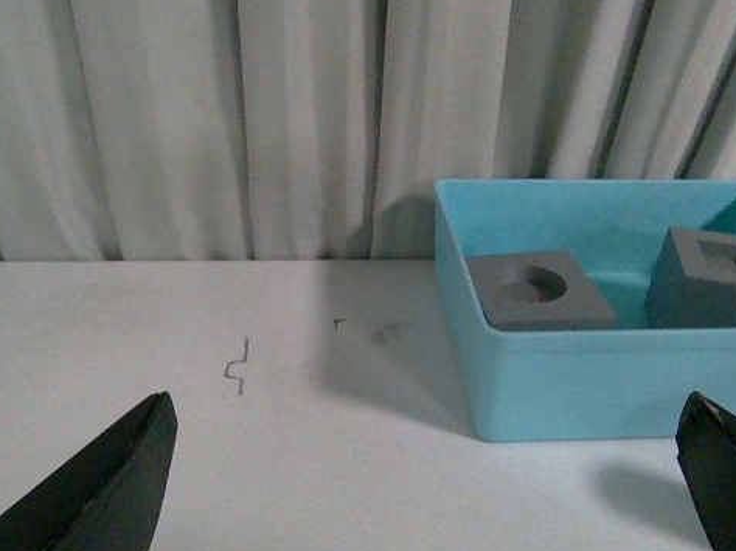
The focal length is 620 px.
[request] From the jaws, how far left or right is the blue box at pixel 587,396? A rough figure will do.
[reply] 6 in right
[request] Straight-line distance, gripper fingertips to the square-recess gray cube at pixel 525,291? A rough figure will do.
[reply] 16 in
[request] Along the tool's pointing axis, how far past the tip is the blue box at pixel 587,396? A rough figure will do.
[reply] 9 in
